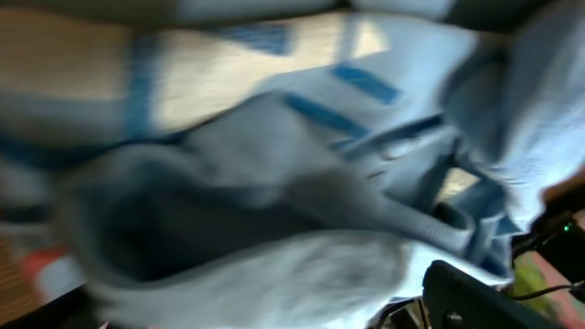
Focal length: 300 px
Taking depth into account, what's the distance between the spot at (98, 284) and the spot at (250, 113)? 5 centimeters
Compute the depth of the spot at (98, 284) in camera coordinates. 7 centimeters
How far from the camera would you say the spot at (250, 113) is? 7 centimeters
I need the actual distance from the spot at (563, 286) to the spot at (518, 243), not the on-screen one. 6 centimeters
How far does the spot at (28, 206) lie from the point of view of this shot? 7 centimeters
